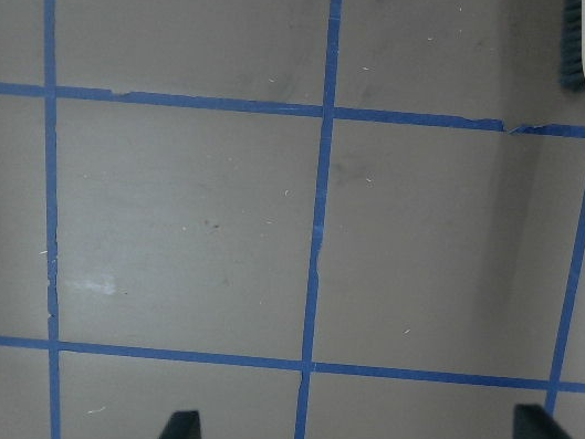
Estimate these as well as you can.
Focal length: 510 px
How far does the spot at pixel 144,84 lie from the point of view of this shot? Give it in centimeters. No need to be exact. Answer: 45 centimeters or so.
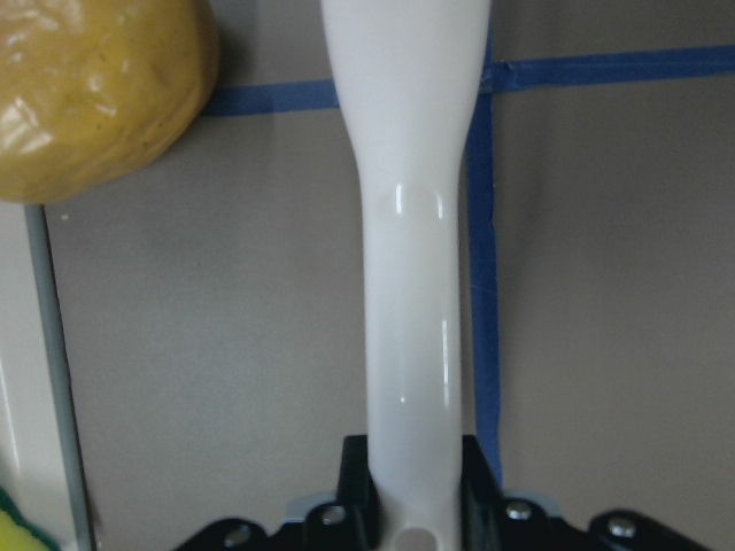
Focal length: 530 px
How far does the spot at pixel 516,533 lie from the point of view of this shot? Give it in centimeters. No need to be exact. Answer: 11 centimeters or so.
